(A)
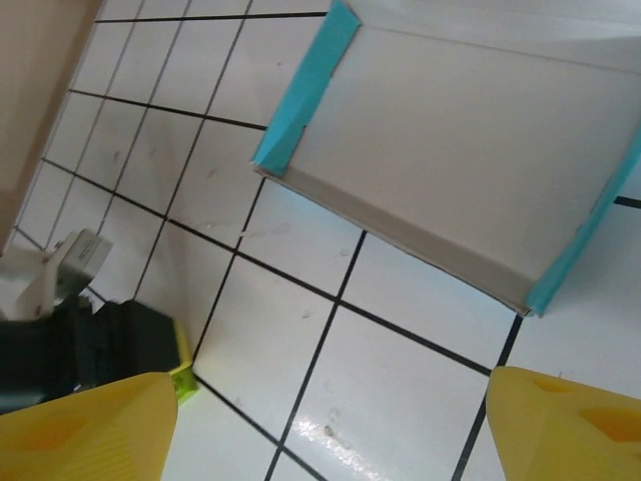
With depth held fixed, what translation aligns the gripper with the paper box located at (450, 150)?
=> 75 mm to the right, 18 mm up.
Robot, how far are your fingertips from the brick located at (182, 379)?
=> 238 mm.
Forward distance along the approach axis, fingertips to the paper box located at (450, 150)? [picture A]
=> 166 mm.
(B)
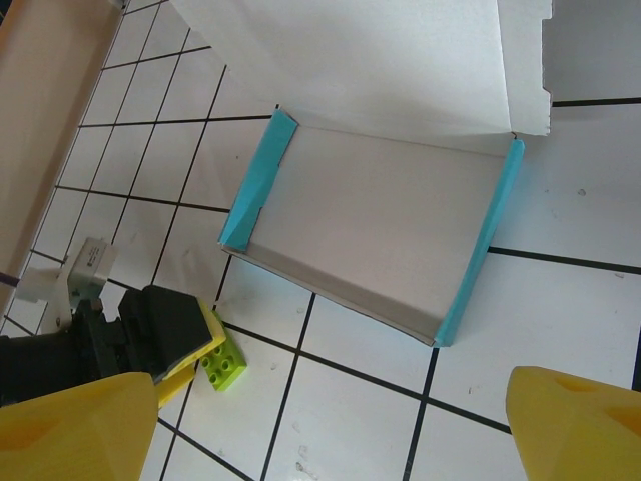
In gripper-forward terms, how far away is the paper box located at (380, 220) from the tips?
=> 203 mm.
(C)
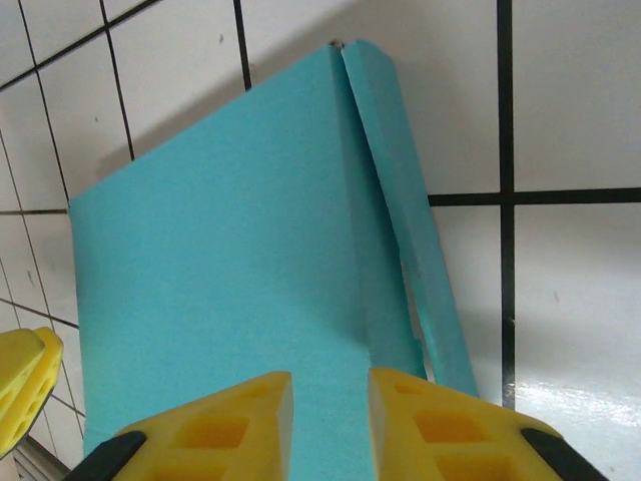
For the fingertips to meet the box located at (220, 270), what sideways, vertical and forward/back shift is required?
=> 37 mm to the left, 1 mm up, 53 mm forward.
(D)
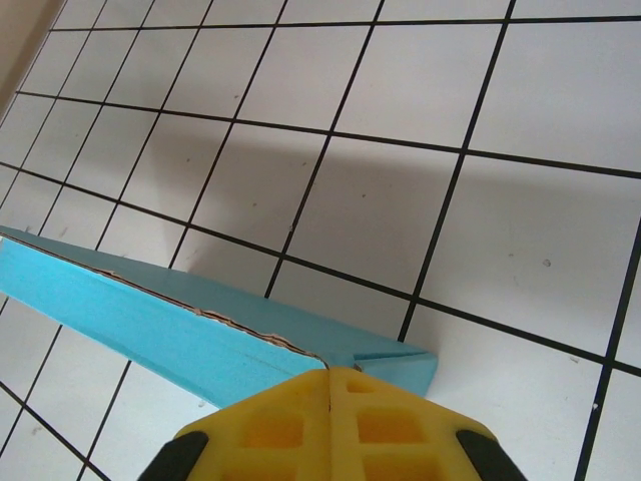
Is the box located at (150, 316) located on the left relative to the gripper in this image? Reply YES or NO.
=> YES.
